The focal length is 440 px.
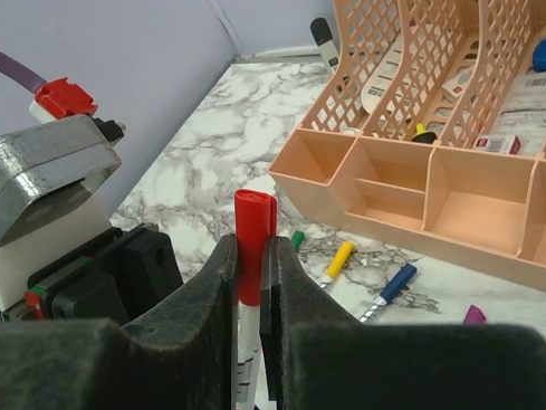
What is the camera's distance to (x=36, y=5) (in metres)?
0.62

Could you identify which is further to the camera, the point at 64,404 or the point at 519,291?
the point at 519,291

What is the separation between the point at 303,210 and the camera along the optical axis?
50.1 centimetres

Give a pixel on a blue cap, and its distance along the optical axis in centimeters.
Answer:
(395, 286), 40.6 centimeters

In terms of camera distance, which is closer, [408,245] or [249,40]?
[408,245]

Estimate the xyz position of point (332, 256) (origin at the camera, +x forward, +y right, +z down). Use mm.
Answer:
(471, 63, 54)

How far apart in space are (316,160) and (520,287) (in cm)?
24.8

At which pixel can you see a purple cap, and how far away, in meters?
(473, 313), 0.359 meters

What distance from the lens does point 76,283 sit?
0.549 ft

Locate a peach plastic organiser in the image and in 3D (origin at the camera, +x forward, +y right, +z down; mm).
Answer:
(475,200), at (397, 184, -4)

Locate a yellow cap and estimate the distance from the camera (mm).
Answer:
(341, 256), 453 mm

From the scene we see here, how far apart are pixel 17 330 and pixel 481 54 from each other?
1.492 ft

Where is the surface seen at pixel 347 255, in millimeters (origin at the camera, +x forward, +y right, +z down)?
(455, 77, 51)

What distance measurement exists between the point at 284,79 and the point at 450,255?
0.44 m

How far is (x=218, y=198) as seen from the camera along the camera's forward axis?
0.62 m

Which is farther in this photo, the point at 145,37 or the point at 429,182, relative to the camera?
the point at 145,37

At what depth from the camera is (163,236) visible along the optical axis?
201 mm

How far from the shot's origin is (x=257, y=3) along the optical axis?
744 mm

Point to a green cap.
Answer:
[296,239]

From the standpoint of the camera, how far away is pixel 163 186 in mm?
710

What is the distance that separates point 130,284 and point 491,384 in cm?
18.5

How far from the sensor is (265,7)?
74.1cm
